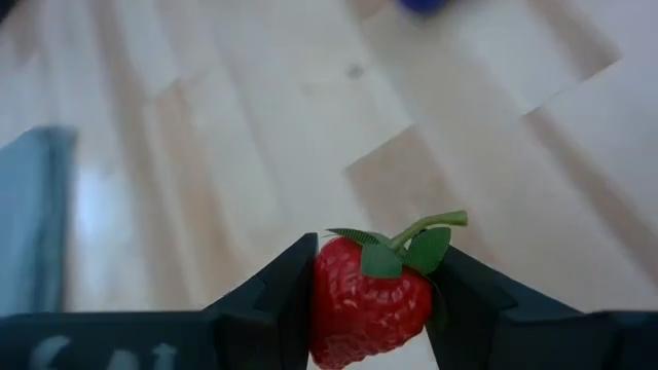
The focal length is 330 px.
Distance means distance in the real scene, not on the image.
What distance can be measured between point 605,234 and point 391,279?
0.118 meters

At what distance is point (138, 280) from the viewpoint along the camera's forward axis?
0.253m

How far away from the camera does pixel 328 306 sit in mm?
80

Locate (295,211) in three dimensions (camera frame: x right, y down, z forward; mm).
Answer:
(-23, 14, 204)

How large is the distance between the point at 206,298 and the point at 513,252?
7.40 inches

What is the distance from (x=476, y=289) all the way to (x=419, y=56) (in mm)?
155

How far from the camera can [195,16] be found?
0.903ft

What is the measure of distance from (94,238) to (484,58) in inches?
12.84

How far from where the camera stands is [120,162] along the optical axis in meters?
0.286

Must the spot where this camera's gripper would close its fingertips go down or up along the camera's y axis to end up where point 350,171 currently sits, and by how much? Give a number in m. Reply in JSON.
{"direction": "up", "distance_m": 0.029}

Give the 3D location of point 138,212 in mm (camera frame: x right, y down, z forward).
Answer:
(-156, 19, 266)

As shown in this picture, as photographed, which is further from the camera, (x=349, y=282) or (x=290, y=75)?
(x=290, y=75)

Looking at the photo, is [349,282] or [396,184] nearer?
[349,282]

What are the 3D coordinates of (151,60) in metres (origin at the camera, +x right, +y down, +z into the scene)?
(-0.159, -0.113, 0.291)

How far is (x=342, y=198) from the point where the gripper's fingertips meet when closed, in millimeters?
84

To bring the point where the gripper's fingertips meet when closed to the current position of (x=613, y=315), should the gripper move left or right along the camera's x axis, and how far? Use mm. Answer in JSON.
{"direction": "right", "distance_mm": 21}

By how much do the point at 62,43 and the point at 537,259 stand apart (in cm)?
48.7

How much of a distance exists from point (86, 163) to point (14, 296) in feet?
0.413

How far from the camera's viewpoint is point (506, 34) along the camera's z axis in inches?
6.64

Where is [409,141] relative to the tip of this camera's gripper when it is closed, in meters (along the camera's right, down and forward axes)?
(0.032, -0.045, 0.072)

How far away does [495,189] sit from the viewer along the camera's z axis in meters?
0.160

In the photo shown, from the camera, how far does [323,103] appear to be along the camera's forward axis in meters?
0.209

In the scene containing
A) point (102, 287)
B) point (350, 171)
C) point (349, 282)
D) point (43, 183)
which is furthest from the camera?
point (43, 183)

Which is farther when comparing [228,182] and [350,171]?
[228,182]

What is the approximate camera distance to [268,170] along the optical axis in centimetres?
21.8

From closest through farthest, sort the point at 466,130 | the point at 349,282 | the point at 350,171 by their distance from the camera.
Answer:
the point at 349,282 < the point at 466,130 < the point at 350,171

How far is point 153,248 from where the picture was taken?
0.826 ft
